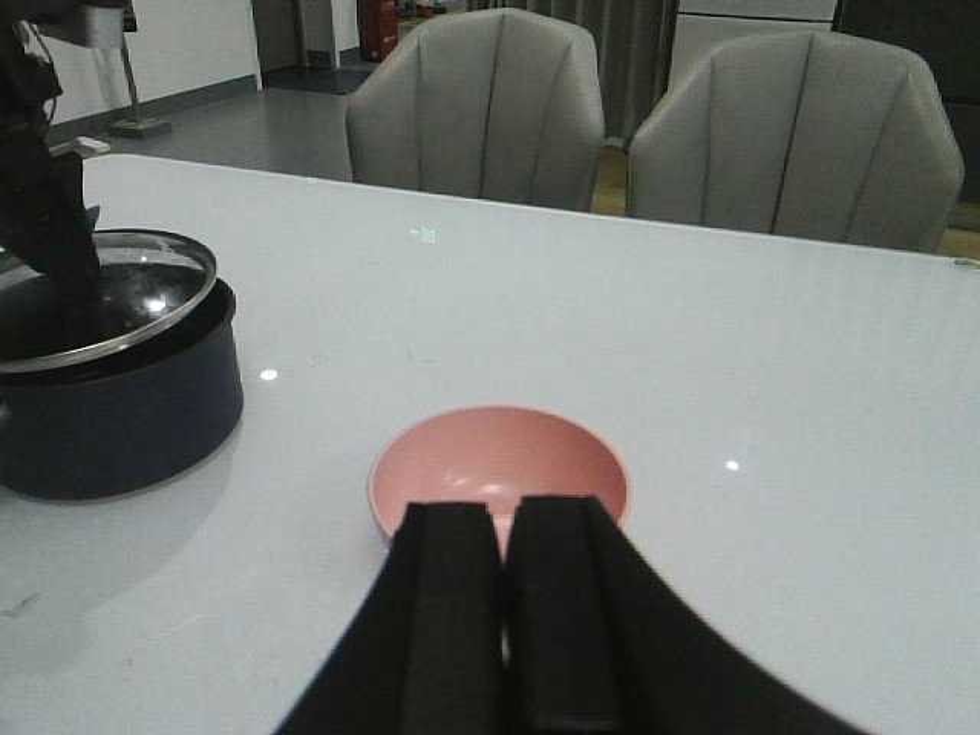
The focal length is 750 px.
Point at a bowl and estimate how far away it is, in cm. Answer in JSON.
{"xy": [492, 455], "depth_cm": 44.2}
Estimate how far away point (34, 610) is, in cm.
38.1
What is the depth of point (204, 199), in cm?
93.4
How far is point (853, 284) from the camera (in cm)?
74.5
